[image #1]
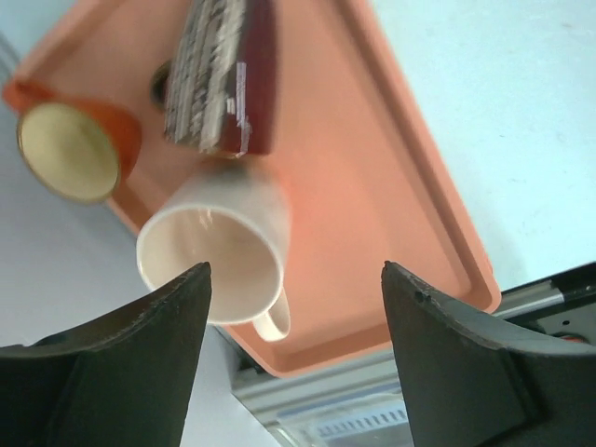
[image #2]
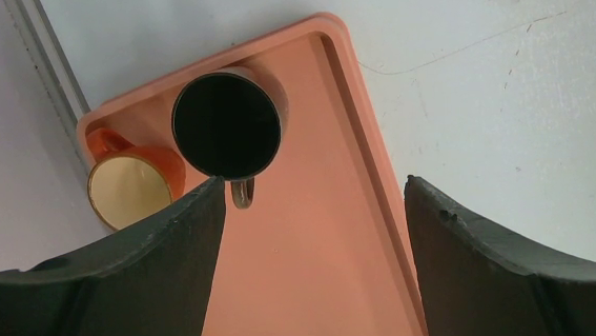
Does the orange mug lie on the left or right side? left
